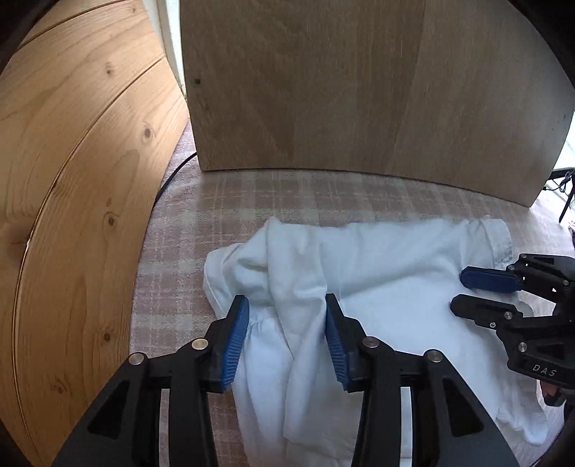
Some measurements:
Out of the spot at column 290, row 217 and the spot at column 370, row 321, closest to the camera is the spot at column 370, row 321.
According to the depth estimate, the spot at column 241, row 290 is 121 mm from the camera.
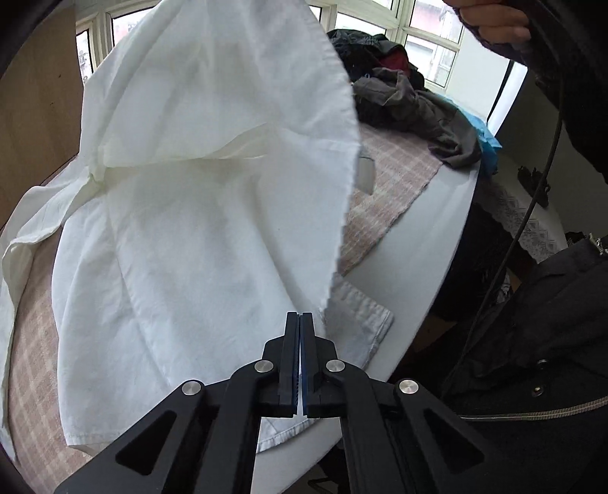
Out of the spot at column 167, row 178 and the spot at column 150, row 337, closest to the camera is the spot at column 150, row 337.
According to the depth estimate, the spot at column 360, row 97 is 321 mm from the camera.
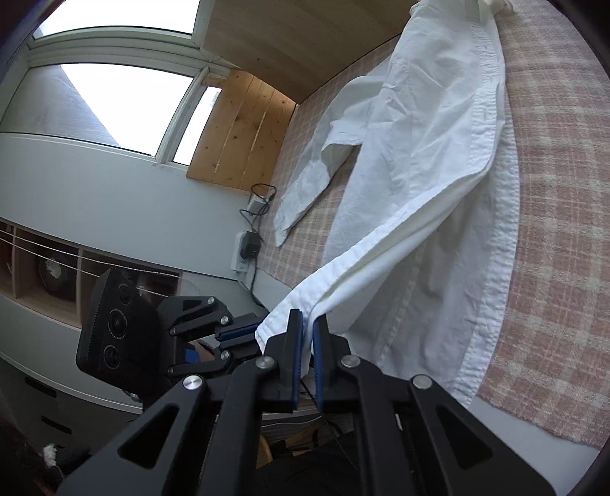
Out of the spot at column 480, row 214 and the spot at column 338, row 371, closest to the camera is the spot at column 338, row 371.
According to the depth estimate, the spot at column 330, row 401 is 68 mm from the camera.
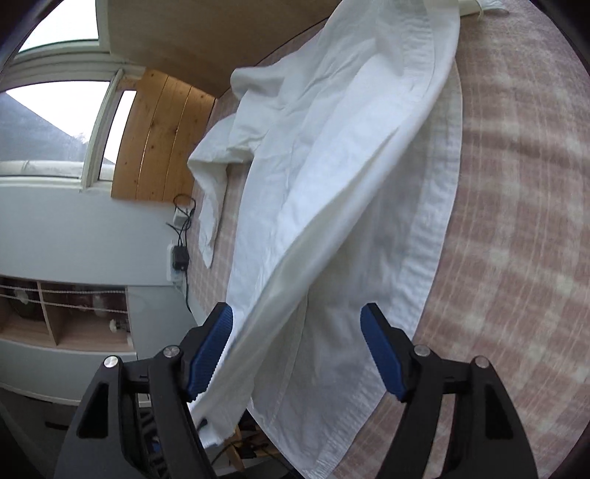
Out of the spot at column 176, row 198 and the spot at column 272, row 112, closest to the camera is the spot at column 272, row 112.
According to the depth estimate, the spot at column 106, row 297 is 601 mm from the camera.
